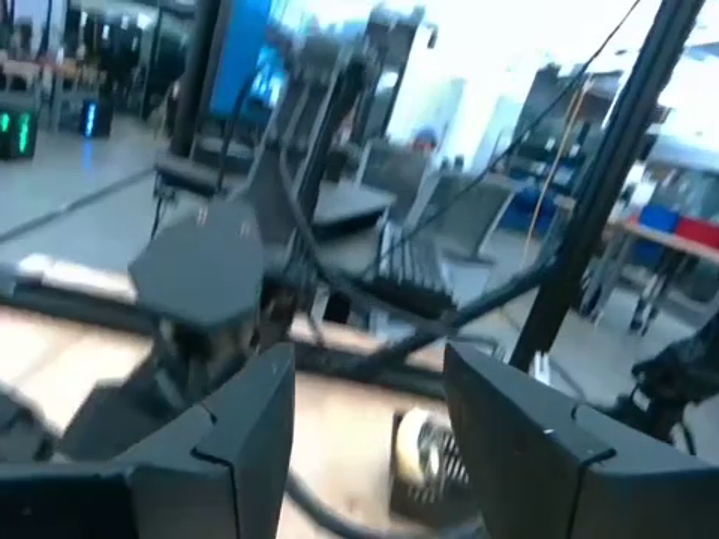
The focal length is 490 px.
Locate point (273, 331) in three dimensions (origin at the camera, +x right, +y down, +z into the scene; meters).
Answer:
(-0.118, 0.084, 0.648)

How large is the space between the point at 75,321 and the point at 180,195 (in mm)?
561

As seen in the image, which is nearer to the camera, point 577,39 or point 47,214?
point 47,214

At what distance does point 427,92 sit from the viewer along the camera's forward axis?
418.4 cm

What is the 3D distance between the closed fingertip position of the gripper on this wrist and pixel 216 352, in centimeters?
17.1

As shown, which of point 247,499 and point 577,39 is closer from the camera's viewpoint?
point 247,499

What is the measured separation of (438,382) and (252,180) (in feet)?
1.479

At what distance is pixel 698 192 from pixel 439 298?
14.529ft

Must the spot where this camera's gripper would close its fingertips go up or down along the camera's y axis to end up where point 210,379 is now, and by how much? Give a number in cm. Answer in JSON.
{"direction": "down", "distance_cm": 4.4}

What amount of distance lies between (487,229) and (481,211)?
70 millimetres

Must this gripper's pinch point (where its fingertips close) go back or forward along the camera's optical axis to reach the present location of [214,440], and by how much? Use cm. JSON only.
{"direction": "back", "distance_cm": 4.7}

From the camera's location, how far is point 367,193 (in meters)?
1.415

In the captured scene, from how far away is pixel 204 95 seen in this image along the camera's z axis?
984 millimetres

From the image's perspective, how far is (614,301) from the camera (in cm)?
492.6

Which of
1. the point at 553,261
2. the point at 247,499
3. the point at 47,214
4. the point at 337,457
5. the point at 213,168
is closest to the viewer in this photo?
the point at 247,499

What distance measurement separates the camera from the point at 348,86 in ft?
1.412

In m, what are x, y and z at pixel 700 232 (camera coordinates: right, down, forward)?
(2.439, -0.263, 3.656)

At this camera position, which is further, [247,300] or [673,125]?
[673,125]

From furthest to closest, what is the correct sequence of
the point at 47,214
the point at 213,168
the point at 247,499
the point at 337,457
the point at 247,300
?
the point at 47,214 → the point at 213,168 → the point at 337,457 → the point at 247,300 → the point at 247,499

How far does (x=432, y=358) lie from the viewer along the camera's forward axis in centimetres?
77.4

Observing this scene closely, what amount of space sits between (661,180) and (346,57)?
189.46 inches

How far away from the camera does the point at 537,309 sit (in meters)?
0.672

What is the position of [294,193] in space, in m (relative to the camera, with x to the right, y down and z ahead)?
(-0.051, -0.059, 0.374)

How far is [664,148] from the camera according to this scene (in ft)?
14.279

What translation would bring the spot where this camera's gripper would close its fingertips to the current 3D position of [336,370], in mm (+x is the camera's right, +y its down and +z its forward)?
(-35, 117, 547)

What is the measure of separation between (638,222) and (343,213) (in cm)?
375.9

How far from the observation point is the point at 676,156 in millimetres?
4309
